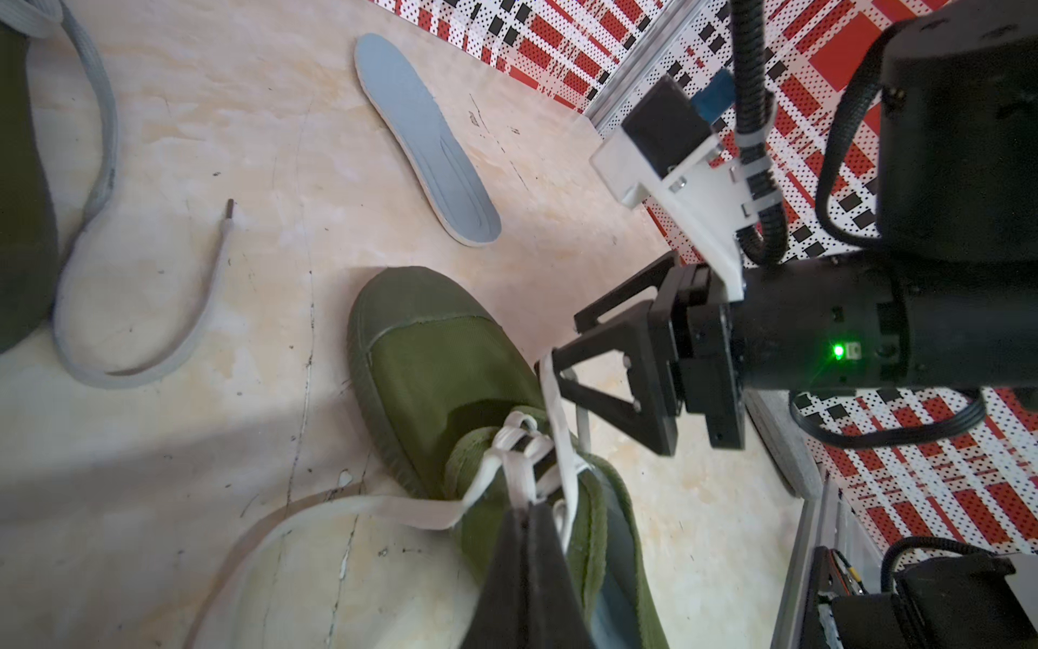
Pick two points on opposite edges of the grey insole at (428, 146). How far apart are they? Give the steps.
Actual size ≈ 22.9 cm
Endpoints: (364, 35), (485, 244)
Apparent size = √((485 − 364)² + (244 − 35)²) = 241 px
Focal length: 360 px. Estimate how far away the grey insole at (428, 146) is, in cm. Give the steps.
Distance = focal length × actual size / apparent size = 360 × 22.9 / 241 = 34.2 cm
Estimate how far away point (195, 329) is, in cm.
15.6
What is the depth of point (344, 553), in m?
0.16
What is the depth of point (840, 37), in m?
0.52
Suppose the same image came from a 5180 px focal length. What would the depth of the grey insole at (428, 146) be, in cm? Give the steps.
Distance = focal length × actual size / apparent size = 5180 × 22.9 / 241 = 492.2 cm
